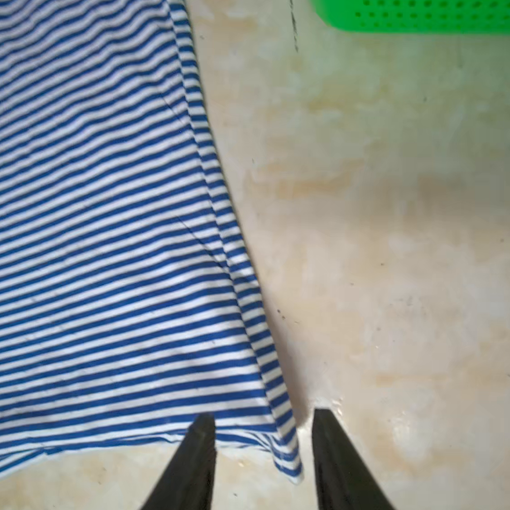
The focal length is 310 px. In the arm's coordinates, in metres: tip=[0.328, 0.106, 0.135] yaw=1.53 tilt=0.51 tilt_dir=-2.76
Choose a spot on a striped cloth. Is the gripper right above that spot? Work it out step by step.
Striped cloth: pixel (41, 285)
Going straight down, the gripper lands at: (297, 339)
Error right in the picture ~ -0.213 m
Error up in the picture ~ 0.031 m
Picture right, in the arm's axes = (cos(yaw), sin(yaw)) = (cos(1.53), sin(1.53)) = (0.041, 0.999)
Picture up, in the arm's axes = (-sin(yaw), cos(yaw)) = (-0.999, 0.041)
Move = error right * picture right + error up * picture up = -0.213 * (0.041, 0.999) + 0.031 * (-0.999, 0.041) = (-0.040, -0.212) m
Target = tip + move = (0.328, 0.106) + (-0.040, -0.212) = (0.288, -0.106) m
Length of the move = sqrt((-0.040)**2 + (-0.212)**2) = 0.216 m
Lined up (within 0.02 m)? 0.216 >= 0.02, so no
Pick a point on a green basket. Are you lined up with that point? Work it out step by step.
Green basket: pixel (461, 15)
Going straight down, the gripper lands at: (297, 339)
Error right in the picture ~ 0.091 m
Error up in the picture ~ 0.174 m
Picture right, in the arm's axes = (cos(yaw), sin(yaw)) = (cos(1.53), sin(1.53)) = (0.041, 0.999)
Picture up, in the arm's axes = (-sin(yaw), cos(yaw)) = (-0.999, 0.041)
Move = error right * picture right + error up * picture up = 0.091 * (0.041, 0.999) + 0.174 * (-0.999, 0.041) = (-0.170, 0.098) m
Target = tip + move = (0.328, 0.106) + (-0.170, 0.098) = (0.158, 0.204) m
Length of the move = sqrt((-0.170)**2 + 0.098**2) = 0.196 m
Lined up (within 0.02 m)? 0.196 >= 0.02, so no
